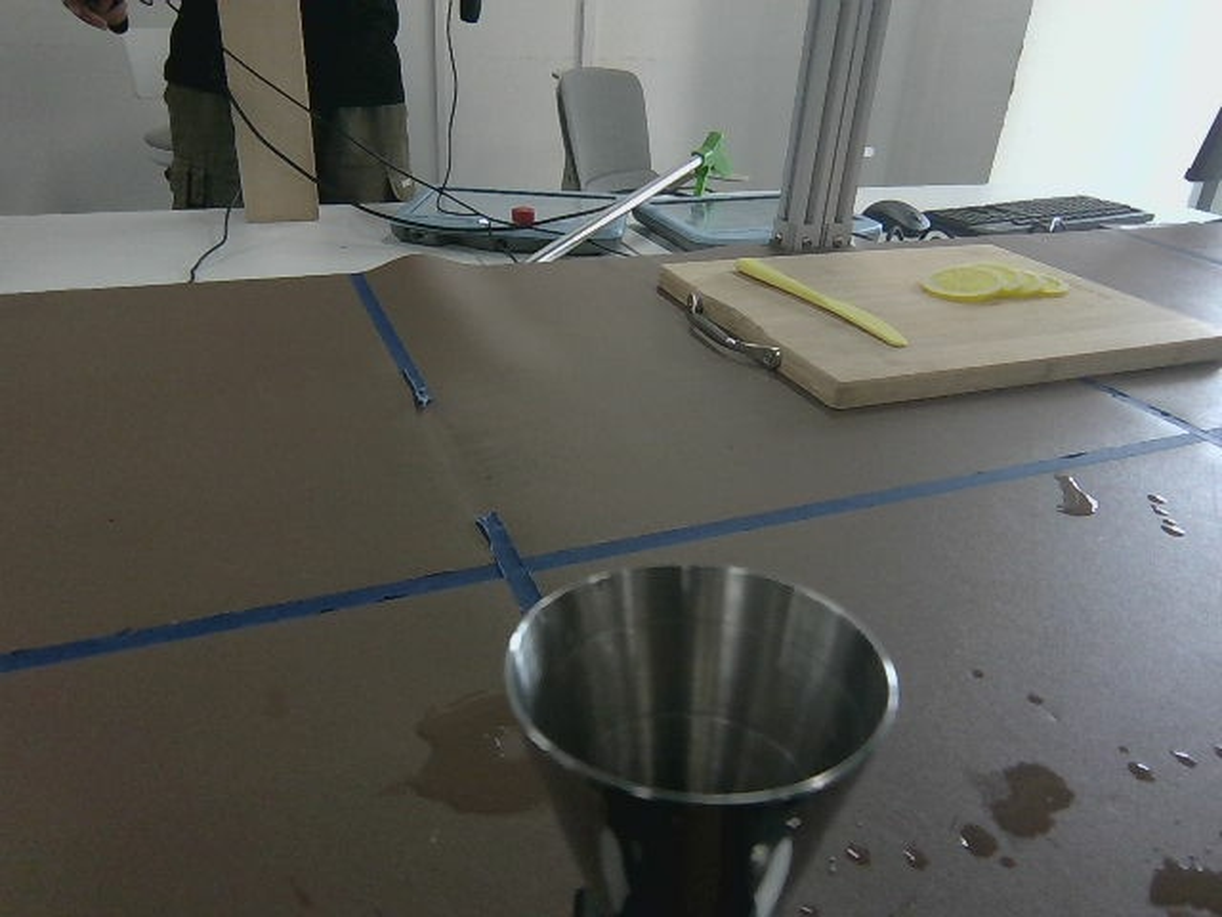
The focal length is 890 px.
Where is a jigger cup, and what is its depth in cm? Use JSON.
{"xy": [701, 707], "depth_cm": 19.8}
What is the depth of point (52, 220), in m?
1.140
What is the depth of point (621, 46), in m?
2.572
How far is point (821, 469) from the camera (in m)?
0.434
